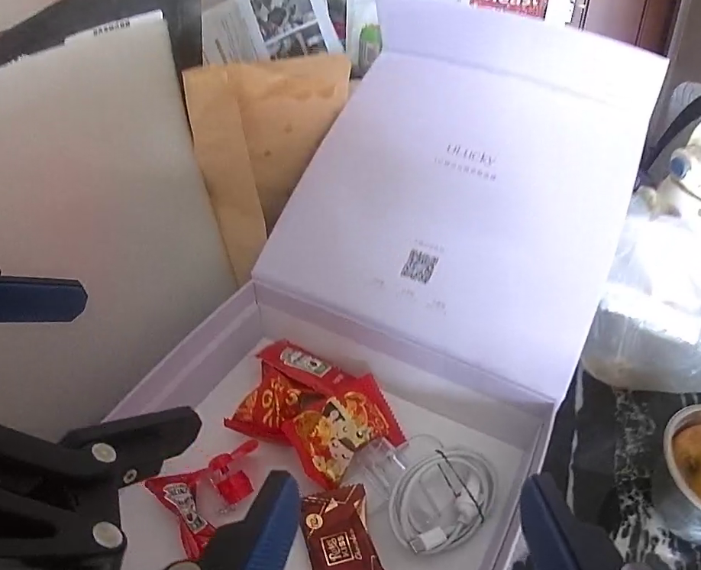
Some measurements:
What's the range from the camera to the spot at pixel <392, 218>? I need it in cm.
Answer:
Approximately 31.3 centimetres.
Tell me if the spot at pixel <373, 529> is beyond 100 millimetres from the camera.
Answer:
yes
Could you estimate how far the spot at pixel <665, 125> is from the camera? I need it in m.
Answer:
That's 0.680 metres.
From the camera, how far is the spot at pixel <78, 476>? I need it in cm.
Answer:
Somewhere near 9.3 centimetres.
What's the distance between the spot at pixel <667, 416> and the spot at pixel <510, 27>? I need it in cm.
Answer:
~32.8 centimetres
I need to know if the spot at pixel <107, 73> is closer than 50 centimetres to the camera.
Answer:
yes
